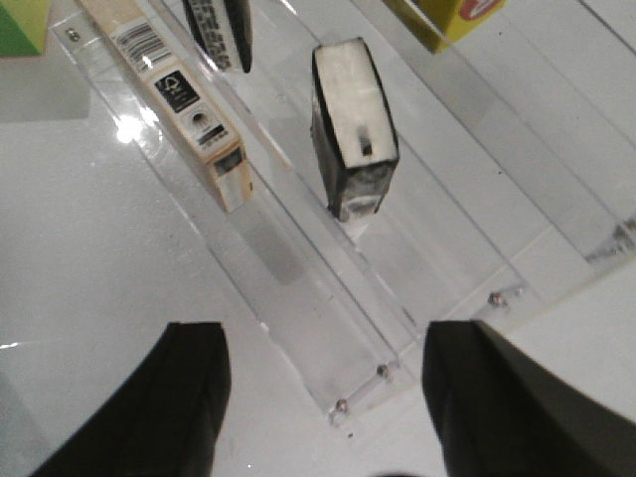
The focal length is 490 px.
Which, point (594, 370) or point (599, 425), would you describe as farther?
point (594, 370)

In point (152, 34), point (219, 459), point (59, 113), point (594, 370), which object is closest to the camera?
point (152, 34)

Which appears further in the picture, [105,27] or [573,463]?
[105,27]

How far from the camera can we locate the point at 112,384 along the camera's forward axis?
301 millimetres

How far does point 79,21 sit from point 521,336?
0.376 metres

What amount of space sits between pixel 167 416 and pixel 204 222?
10.08 inches

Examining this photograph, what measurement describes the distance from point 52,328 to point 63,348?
0.048 feet

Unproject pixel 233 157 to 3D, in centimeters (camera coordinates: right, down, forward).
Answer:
(-4.3, -3.7, 26.0)

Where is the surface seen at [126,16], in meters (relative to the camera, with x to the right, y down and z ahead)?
(-0.103, -0.115, 0.270)

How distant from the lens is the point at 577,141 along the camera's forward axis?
1.200 feet

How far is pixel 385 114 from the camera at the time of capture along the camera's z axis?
190 millimetres

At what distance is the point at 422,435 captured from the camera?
11.84 inches

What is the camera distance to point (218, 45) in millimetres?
252

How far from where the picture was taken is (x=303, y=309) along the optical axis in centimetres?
31.8

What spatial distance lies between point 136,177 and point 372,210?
180 millimetres

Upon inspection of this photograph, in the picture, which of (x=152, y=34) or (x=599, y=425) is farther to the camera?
(x=152, y=34)

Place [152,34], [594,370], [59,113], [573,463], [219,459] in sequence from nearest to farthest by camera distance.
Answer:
1. [573,463]
2. [152,34]
3. [219,459]
4. [594,370]
5. [59,113]

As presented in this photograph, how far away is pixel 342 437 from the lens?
298 millimetres

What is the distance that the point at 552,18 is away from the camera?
0.395m

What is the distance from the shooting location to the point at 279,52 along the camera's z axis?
371 millimetres

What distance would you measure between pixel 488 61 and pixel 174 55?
24.3 cm

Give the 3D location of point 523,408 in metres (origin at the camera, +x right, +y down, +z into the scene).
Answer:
(0.035, 0.031, 0.083)

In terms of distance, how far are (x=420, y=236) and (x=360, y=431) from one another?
0.434 feet
